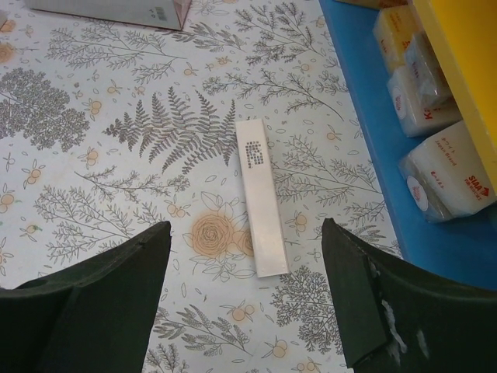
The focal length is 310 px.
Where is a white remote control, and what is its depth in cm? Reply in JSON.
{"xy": [268, 242], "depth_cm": 27.1}
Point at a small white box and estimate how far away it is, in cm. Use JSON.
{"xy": [158, 13], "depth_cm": 34.1}
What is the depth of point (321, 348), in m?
0.270
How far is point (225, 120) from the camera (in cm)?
33.1
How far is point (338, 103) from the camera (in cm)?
33.6
